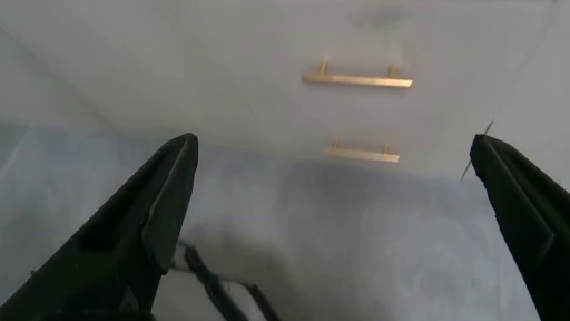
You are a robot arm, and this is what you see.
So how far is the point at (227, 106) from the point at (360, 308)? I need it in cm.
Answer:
~46 cm
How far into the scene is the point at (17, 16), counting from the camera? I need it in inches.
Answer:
~22 in
